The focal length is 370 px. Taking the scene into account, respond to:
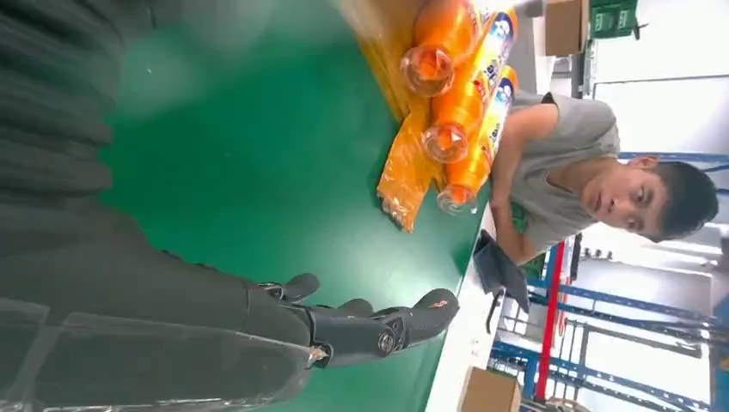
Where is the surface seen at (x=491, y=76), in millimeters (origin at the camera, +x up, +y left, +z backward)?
(185, -177, -518)

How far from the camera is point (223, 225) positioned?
267 millimetres

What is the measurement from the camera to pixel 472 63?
49.8 centimetres

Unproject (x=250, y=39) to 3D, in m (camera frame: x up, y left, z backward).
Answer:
(0.122, 0.083, -0.266)

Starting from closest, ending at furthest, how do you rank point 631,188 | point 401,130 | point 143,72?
point 143,72
point 401,130
point 631,188

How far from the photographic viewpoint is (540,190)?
3.151ft

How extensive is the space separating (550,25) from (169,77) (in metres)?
1.48

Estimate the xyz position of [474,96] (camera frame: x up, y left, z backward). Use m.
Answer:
(0.148, -0.144, -0.488)

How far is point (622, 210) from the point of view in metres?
0.76

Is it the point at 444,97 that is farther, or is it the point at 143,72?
the point at 444,97

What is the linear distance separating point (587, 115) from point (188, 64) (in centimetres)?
86.8

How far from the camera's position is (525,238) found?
1.06 meters

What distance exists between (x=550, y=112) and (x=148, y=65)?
852 millimetres

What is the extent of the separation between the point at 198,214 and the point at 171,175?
0.03m

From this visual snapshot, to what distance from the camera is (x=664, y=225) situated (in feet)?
2.38

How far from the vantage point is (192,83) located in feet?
0.77

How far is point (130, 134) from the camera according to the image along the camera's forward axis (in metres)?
0.20

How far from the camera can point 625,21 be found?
290.5cm

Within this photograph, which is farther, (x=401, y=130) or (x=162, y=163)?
(x=401, y=130)

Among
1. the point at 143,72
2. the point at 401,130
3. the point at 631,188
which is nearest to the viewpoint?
the point at 143,72

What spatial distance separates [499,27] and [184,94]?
0.48m

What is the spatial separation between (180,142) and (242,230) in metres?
0.08

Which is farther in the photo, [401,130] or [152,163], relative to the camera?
[401,130]
